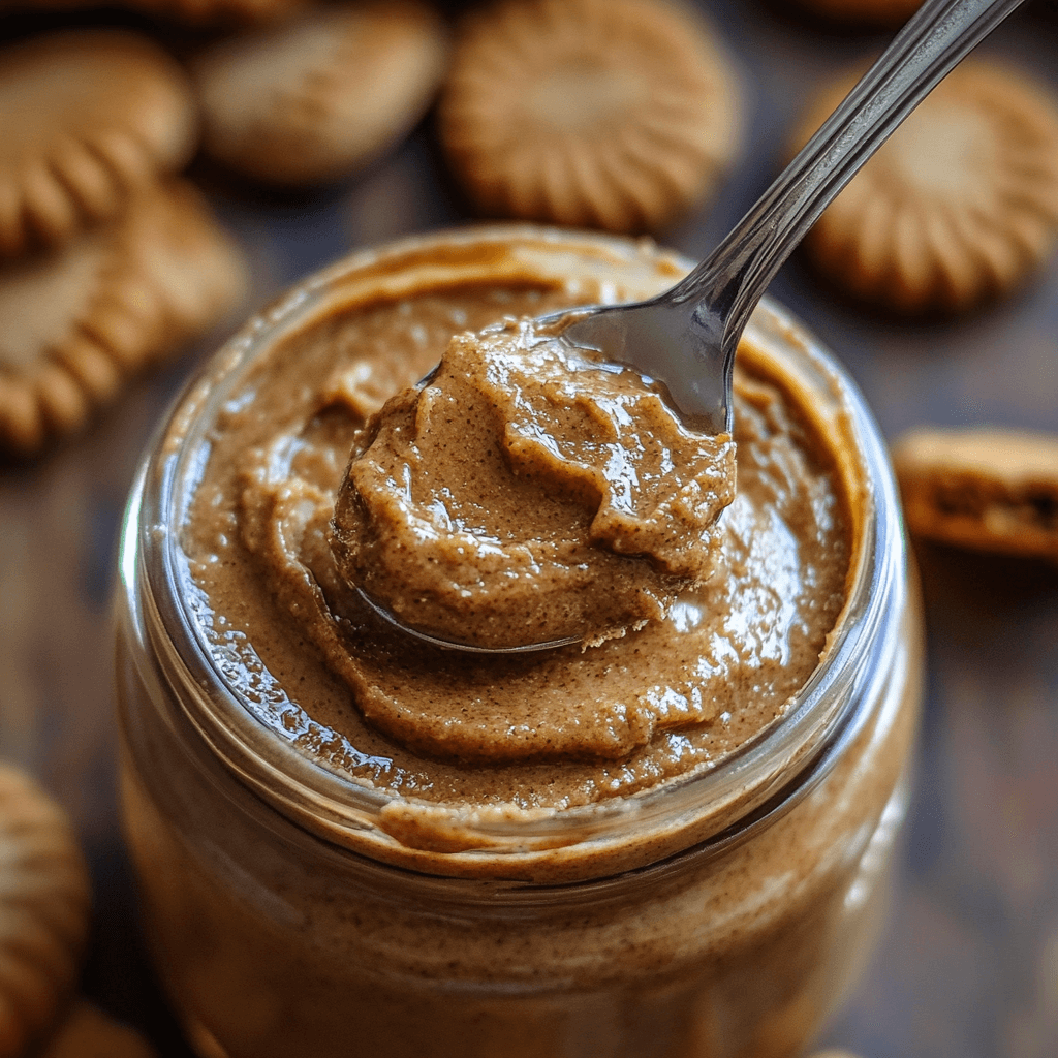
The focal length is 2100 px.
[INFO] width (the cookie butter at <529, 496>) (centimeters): 3.6
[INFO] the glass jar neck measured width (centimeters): 6.9
